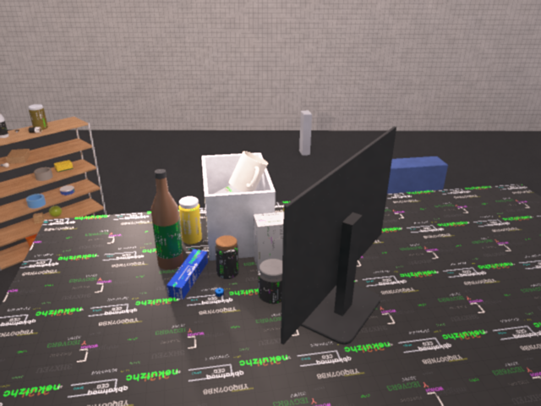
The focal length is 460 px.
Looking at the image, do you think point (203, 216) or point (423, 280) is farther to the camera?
point (203, 216)

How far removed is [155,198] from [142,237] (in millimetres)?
291

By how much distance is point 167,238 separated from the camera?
130.0 centimetres

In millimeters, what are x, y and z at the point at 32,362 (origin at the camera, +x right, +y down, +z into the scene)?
(-540, 362, 1040)

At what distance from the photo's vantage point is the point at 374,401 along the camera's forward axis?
95.5 centimetres

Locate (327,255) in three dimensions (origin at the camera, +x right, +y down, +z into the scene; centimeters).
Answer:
(12.9, 11.9, 103.5)

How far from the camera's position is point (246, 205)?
4.346 ft

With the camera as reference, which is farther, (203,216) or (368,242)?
(203,216)

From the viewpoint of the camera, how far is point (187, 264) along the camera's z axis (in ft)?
4.292

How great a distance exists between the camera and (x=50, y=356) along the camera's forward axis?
105.5 centimetres

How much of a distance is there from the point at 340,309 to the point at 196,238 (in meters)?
0.534

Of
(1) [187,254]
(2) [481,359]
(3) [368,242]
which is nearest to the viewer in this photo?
(2) [481,359]

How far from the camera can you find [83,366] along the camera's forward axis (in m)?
1.030

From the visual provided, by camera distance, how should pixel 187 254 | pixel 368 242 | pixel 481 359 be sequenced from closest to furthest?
pixel 481 359 → pixel 368 242 → pixel 187 254

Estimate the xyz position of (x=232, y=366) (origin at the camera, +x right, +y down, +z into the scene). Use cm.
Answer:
(-8.7, 36.9, 103.3)

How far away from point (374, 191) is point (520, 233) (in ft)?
2.246

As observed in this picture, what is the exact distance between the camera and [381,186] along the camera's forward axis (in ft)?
4.036

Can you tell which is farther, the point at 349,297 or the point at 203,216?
the point at 203,216

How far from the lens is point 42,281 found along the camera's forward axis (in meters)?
1.300

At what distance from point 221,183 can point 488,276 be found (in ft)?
2.928

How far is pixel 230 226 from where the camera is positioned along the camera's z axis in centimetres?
134.9

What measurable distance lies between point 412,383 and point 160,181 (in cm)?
79.4

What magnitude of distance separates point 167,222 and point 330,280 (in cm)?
48.4
